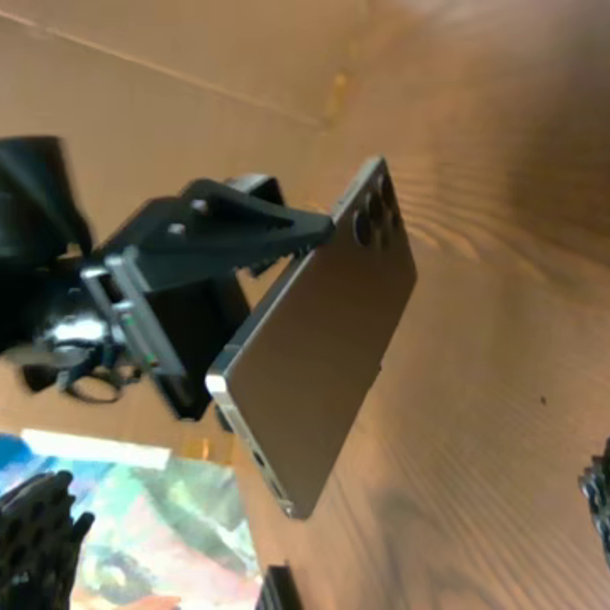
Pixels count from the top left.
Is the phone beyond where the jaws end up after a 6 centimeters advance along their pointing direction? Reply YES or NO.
YES.
